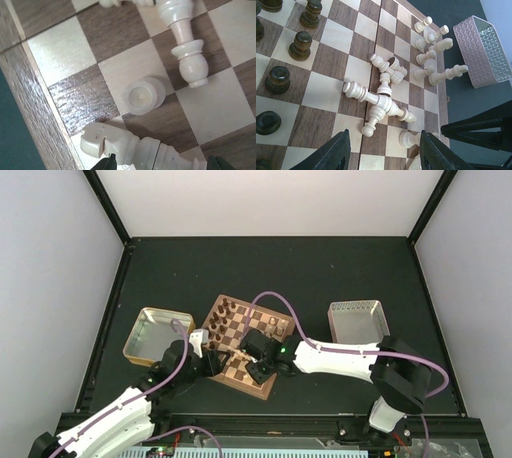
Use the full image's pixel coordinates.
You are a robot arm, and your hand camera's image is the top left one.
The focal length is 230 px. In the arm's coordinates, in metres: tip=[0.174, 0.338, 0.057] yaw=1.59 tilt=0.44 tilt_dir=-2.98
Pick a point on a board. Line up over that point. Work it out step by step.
Board: at (38, 112)
Spot straight below the gripper: (163, 159)
Error right in the image ≈ -0.068 m
Error up in the image ≈ 0.020 m
Image right, in the arm's axes = (cos(yaw), sin(yaw)) = (cos(1.59), sin(1.59)) = (-0.019, 1.000)
Image up, in the arm's axes = (-sin(yaw), cos(yaw)) = (-1.000, -0.019)
Move = error right × image right + error up × image up = -0.068 × (-0.019, 1.000) + 0.020 × (-1.000, -0.019) = (-0.019, -0.068) m
Target = tip + move = (0.174, 0.338) + (-0.019, -0.068) = (0.155, 0.270) m
Distance to move = √((-0.019)² + (-0.068)²) = 0.071 m
Already lined up (within 0.02 m)? 0.071 ≥ 0.02, so no
